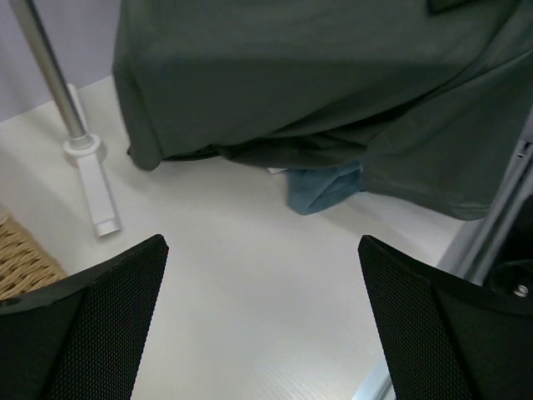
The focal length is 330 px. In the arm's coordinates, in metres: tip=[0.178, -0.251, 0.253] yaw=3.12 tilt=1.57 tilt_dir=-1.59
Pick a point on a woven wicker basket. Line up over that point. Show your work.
Woven wicker basket: at (28, 268)
Where the gripper would land: (257, 373)
Error right in the picture ≈ -0.234 m
Error up in the picture ≈ 0.075 m
Picture right, in the arm's axes = (cos(yaw), sin(yaw)) = (cos(3.12), sin(3.12)) = (-1.000, 0.022)
Picture up, in the arm's axes = (-sin(yaw), cos(yaw)) = (-0.022, -1.000)
Move = error right * picture right + error up * picture up = -0.234 * (-1.000, 0.022) + 0.075 * (-0.022, -1.000) = (0.232, -0.080) m
Target = tip + move = (0.178, -0.251) + (0.232, -0.080) = (0.410, -0.331) m
Length of the move = sqrt(0.232^2 + (-0.080)^2) = 0.245 m
Lined up already (within 0.02 m)? 0.245 >= 0.02, so no
